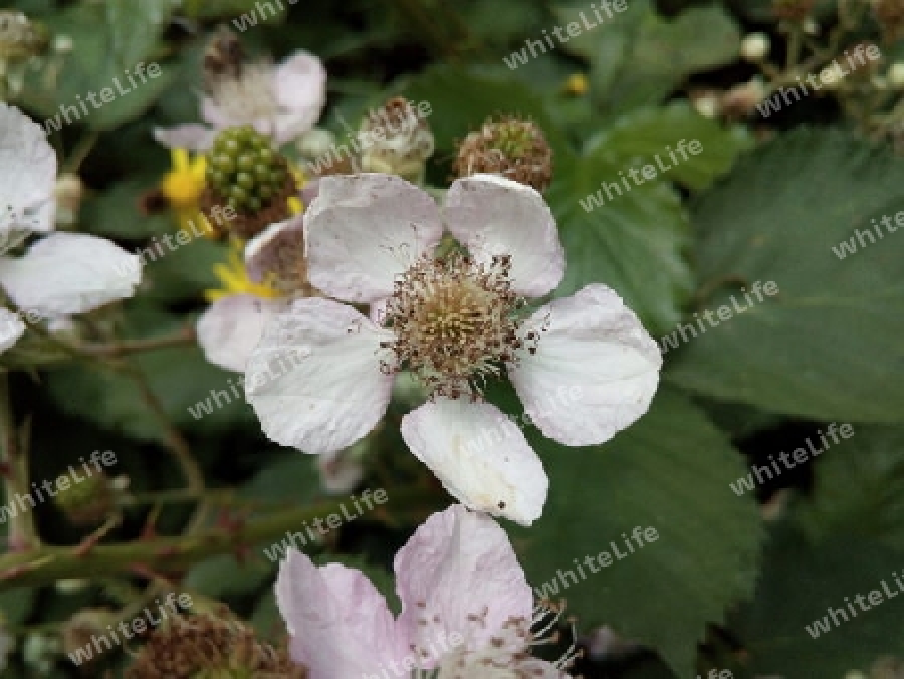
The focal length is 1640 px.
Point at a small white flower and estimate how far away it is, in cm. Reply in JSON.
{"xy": [450, 336], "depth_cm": 14.0}
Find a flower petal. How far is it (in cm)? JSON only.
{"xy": [587, 368], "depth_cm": 13.7}
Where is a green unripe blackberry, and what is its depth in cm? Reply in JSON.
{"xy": [248, 179], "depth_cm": 14.7}
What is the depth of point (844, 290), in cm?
16.3
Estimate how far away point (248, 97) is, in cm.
16.6
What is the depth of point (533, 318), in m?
0.141
